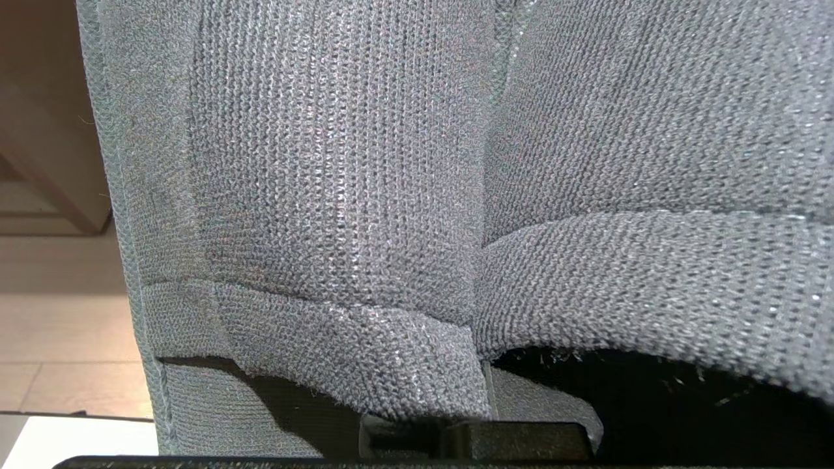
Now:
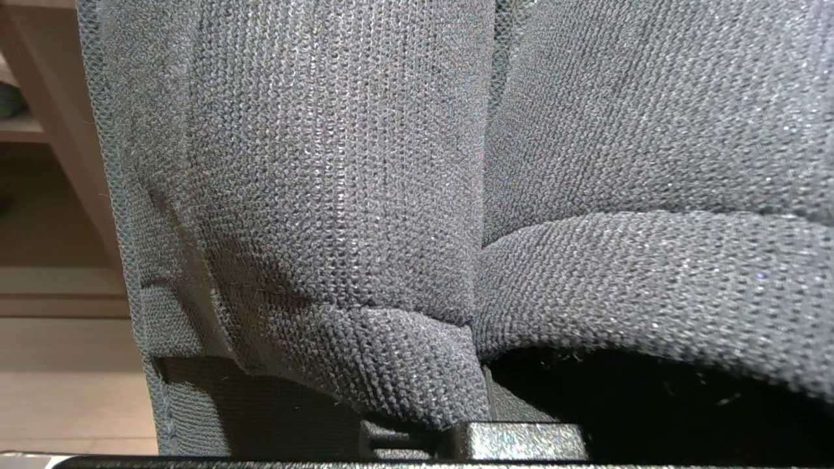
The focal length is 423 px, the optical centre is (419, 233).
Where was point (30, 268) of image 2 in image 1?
out of view
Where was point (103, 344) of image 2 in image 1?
[54, 262]
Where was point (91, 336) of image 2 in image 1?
[41, 254]
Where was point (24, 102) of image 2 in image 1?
out of view
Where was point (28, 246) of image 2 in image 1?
out of view
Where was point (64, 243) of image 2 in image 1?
out of view
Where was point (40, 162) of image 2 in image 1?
out of view
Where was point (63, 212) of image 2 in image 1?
out of view
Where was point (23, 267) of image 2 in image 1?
out of view
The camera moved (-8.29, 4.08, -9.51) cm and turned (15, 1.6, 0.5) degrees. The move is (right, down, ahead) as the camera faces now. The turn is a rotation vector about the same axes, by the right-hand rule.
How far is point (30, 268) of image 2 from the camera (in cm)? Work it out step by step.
In image 1: out of view, so can't triangulate
Depth ≈ 84.3 cm
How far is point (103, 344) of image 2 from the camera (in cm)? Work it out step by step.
In image 1: (54, 262)
Lens distortion: small
With the camera's turn undone = (54, 262) rotated by (-15, -1.6, -0.5) degrees = (12, 384)
Parallax in x = 12 - 103 = -91 px
Pixels from centre = 12 - 419 = -407 px
Depth = (focal length × move right - pixels from centre × move ahead) / parallax = (423 × (-8.29) - (-407) × (-9.51)) / (-91) = (-3506.67 - 3870.57) / (-91) = -7377.24 / (-91) = 81.1 cm
